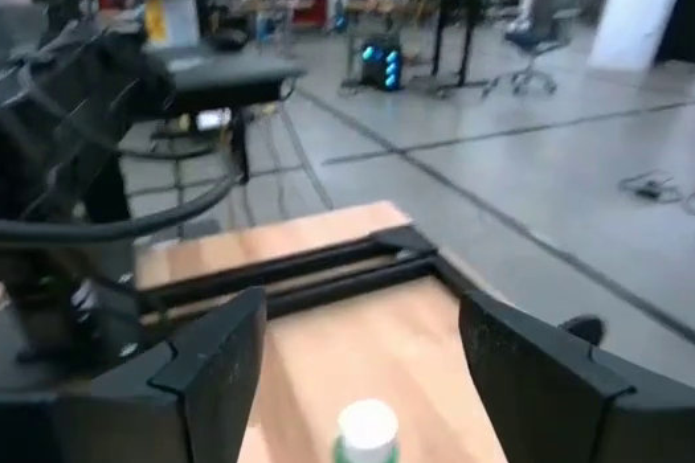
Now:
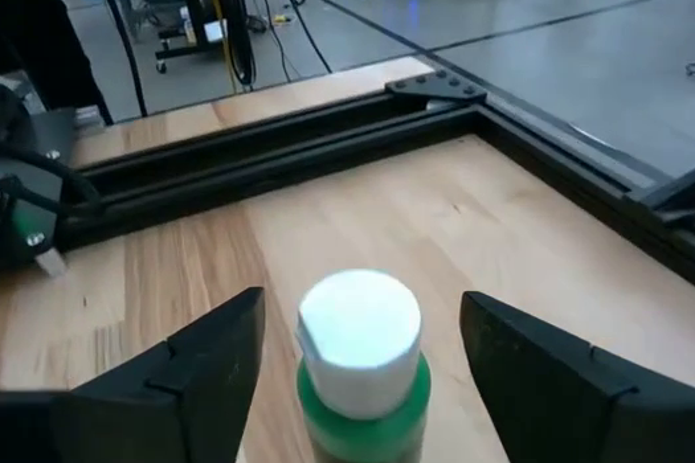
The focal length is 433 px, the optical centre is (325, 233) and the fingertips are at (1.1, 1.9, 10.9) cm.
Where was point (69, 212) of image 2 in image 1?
[146, 324]
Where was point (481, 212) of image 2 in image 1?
[434, 340]
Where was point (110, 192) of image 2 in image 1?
[172, 306]
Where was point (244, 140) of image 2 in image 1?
[265, 274]
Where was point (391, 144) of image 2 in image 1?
[372, 284]
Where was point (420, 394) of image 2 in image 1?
[394, 462]
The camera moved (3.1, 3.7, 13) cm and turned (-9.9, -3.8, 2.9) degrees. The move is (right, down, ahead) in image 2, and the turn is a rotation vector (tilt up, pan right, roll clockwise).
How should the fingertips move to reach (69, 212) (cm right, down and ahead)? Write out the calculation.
In image 1: (146, 324)
Lens distortion: small
Corrected for the turn = (146, 324) rotated by (9.9, 3.8, -2.9) degrees = (185, 254)
Disparity in x = 185 - 69 = 116 px
Pixels from centre = 185 - 325 = -140 px
Depth = (focal length * move right - pixels from centre * move ahead) / disparity = (433 * 3.1 - (-140) * 13) / 116 = (1342.3 - (-1820)) / 116 = 3162.3 / 116 = 27.3 cm
Right of the camera = (x - centre x) * depth / focal length = (69 - 325) * 27.3 / 433 = -16.1 cm
Down from the camera = (y - centre y) * depth / focal length = (212 - 233) * 27.3 / 433 = -1.3 cm
From the fingertips = (right, down, depth) - fingertips = (-16.1, -1.3, 27.3) - (1.1, 1.9, 10.9) = (-17.2, -3.2, 16.4) cm
Would closing now pinch that exact spot? no
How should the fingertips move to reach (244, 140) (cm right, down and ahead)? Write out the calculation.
In image 1: (265, 274)
Lens distortion: small
Corrected for the turn = (265, 274) rotated by (9.9, 3.8, -2.9) degrees = (294, 201)
Disparity in y = 201 - 140 = 61 px
Pixels from centre = 201 - 233 = -32 px
Depth = (focal length * move down - pixels from centre * move ahead) / disparity = (433 * 3.7 - (-32) * 13) / 61 = (1602.1 - (-416)) / 61 = 2018.1 / 61 = 33.1 cm
Right of the camera = (x - centre x) * depth / focal length = (244 - 325) * 33.1 / 433 = -6.2 cm
Down from the camera = (y - centre y) * depth / focal length = (140 - 233) * 33.1 / 433 = -7.1 cm
From the fingertips = (right, down, depth) - fingertips = (-6.2, -7.1, 33.1) - (1.1, 1.9, 10.9) = (-7.3, -9.0, 22.2) cm
Would closing now pinch that exact spot? no
